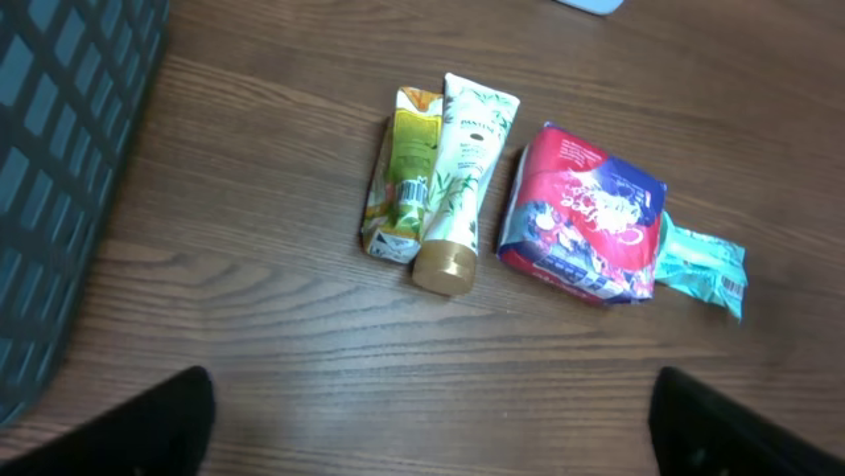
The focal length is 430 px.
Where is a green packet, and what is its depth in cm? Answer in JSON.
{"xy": [700, 270], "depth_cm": 40.5}
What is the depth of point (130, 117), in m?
0.287
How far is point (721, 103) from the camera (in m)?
0.531
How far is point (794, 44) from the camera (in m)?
0.613
